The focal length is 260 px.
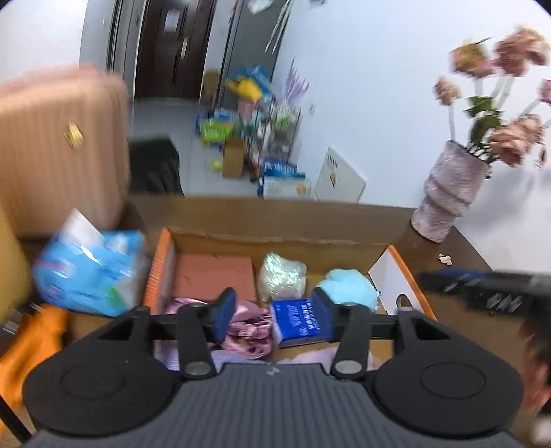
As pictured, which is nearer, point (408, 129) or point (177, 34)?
point (408, 129)

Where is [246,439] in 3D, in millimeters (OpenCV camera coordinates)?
(-5, 40, 37)

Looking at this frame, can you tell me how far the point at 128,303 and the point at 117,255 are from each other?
0.056 metres

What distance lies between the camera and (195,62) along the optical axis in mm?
3505

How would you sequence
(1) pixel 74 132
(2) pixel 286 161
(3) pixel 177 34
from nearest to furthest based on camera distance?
(1) pixel 74 132, (2) pixel 286 161, (3) pixel 177 34

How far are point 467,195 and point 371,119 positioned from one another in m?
0.785

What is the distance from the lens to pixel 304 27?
66.98 inches

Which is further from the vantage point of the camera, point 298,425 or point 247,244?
point 247,244

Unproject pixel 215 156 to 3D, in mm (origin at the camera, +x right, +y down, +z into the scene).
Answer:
(-568, -717, 2384)

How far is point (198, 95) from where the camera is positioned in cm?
390.0

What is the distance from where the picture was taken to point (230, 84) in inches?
90.80

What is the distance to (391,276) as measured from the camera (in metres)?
0.370

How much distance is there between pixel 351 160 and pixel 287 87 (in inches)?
49.89

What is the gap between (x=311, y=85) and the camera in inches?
65.58

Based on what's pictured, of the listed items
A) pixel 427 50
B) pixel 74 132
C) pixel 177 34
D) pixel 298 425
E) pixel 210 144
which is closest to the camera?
pixel 298 425

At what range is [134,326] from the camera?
0.078 metres

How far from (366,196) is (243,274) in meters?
0.996

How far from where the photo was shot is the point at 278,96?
2.231 metres

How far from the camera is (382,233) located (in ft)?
1.758

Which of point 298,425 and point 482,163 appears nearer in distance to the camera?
point 298,425

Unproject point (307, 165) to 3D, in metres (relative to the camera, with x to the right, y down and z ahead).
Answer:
(0.232, -0.454, 1.762)

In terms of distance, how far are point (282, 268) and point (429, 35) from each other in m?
1.090

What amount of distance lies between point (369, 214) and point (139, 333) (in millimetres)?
586
